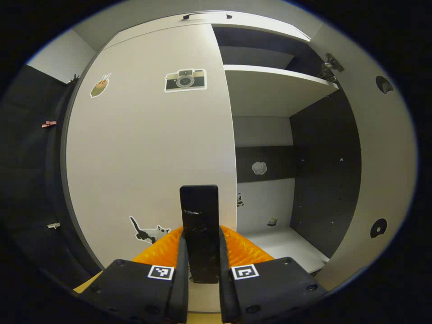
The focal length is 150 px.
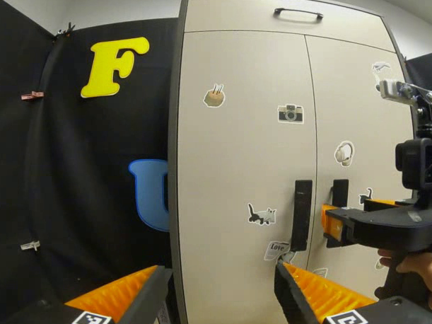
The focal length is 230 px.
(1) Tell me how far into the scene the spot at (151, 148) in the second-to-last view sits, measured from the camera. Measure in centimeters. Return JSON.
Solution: {"value_cm": 14.3}
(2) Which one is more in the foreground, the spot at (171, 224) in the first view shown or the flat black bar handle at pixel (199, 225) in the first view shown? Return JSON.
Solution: {"value": "flat black bar handle at pixel (199, 225) in the first view shown"}
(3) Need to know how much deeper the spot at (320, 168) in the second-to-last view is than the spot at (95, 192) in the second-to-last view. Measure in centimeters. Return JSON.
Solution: {"value_cm": 16.1}
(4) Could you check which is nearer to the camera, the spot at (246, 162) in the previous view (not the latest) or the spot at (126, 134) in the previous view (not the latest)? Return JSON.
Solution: {"value": "spot at (126, 134) in the previous view (not the latest)"}
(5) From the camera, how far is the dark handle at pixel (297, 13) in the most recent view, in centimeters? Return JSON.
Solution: {"value_cm": 38.9}
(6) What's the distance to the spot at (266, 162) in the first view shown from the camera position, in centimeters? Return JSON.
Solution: {"value_cm": 45.2}
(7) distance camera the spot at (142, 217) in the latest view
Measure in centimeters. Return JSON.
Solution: {"value_cm": 79.6}
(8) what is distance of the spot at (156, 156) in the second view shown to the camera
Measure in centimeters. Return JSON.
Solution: {"value_cm": 80.0}
